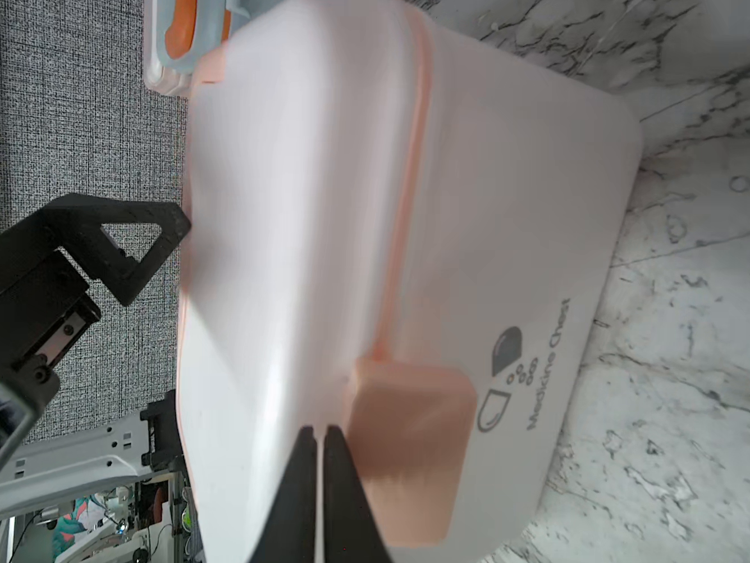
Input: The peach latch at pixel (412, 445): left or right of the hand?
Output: Right
